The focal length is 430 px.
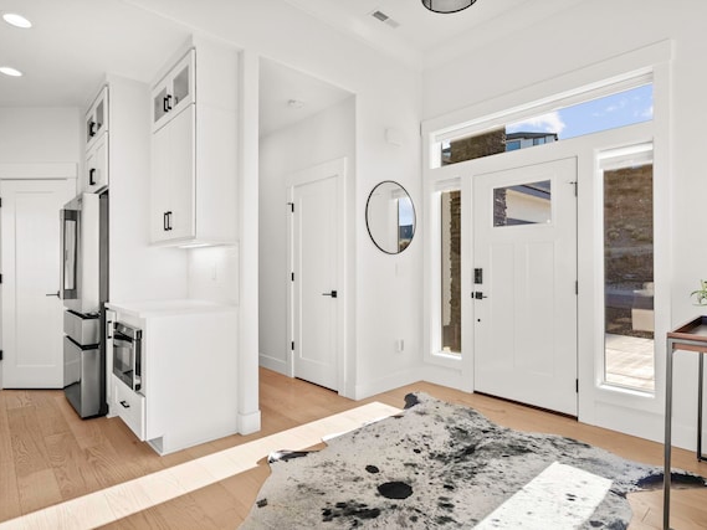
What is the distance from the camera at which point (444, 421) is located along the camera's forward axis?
10.3 feet

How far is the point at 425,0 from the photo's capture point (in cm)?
267

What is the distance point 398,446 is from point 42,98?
167 inches

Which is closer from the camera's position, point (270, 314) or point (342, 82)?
point (342, 82)

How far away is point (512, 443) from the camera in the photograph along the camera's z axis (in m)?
2.75

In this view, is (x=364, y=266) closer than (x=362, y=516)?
No

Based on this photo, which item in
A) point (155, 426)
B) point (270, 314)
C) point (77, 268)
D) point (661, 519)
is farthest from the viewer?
point (270, 314)

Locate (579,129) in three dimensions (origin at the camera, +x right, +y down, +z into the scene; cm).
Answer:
(171, -103, 321)

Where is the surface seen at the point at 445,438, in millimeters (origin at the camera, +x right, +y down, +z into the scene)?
(611, 1153, 2835)

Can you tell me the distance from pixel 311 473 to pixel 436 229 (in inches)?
104

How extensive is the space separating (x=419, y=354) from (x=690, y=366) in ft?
7.32

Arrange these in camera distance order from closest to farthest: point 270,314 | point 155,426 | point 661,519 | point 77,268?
1. point 661,519
2. point 155,426
3. point 77,268
4. point 270,314

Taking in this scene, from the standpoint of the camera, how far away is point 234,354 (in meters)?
3.06

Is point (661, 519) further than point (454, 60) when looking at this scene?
No

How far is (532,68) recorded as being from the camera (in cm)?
348

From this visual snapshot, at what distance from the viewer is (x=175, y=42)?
2.98 meters

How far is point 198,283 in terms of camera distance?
3594 millimetres

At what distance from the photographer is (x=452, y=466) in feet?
8.04

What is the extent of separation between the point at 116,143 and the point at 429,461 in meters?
3.24

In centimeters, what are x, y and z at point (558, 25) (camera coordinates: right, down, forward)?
(160, -187, 330)

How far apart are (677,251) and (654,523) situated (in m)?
1.65

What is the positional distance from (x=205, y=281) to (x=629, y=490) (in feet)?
10.1

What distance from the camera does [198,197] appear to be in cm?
293
